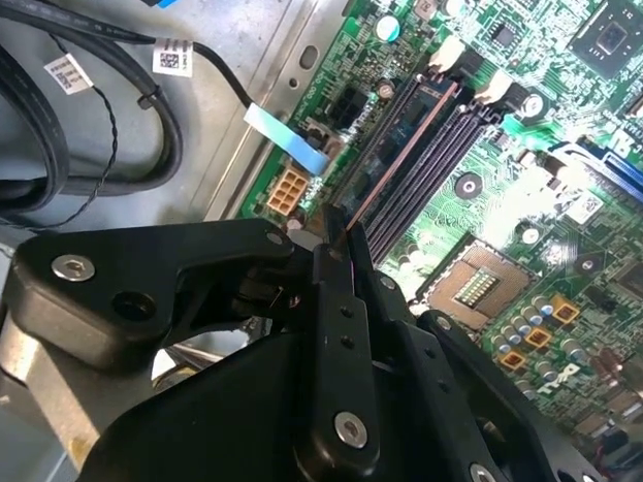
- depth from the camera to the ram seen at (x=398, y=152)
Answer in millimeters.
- 164 mm
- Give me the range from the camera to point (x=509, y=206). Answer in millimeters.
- 180 mm
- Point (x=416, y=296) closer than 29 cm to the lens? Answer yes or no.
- yes
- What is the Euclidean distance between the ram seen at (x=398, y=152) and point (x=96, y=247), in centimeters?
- 12.0 cm
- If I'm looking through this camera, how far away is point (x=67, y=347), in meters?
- 0.067 m
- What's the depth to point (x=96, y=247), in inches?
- 3.0 in
